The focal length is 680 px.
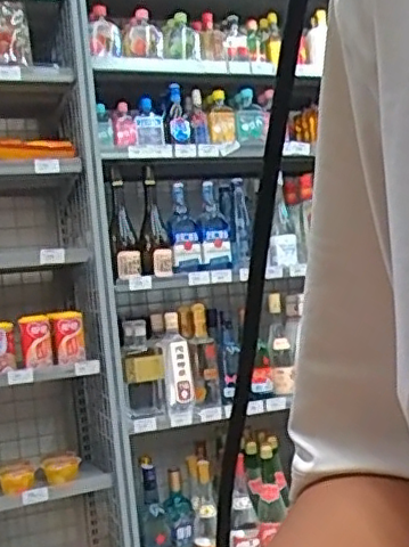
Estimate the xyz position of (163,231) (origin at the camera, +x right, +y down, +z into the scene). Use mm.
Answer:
(-99, -99, 1649)

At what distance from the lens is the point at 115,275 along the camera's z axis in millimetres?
1553

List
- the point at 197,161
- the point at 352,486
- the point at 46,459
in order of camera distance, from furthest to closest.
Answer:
the point at 197,161 > the point at 46,459 > the point at 352,486

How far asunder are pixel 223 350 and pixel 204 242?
267 mm

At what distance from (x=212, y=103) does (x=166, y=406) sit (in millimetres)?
753

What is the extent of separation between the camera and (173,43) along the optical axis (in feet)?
5.597

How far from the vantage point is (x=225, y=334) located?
5.469ft

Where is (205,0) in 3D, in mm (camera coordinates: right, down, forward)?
(2, -691, 1778)

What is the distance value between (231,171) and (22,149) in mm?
505

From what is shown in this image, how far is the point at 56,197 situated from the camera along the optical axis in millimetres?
1816

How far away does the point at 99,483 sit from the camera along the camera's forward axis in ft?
5.123

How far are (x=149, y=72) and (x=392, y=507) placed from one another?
1529 millimetres

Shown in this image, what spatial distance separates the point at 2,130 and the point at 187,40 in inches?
21.31

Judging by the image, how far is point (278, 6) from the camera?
1.835 meters

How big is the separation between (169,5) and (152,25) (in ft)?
0.262

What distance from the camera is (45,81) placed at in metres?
1.611

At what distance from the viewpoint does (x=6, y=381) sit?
1468mm

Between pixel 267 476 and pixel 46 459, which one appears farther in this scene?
pixel 267 476

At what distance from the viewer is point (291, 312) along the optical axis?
1802 mm

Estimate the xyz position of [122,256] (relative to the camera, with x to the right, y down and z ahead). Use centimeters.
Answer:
(-18.9, -3.7, 156.4)

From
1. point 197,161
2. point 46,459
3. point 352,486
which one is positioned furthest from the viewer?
point 197,161

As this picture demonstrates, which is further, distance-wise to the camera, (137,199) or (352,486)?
(137,199)
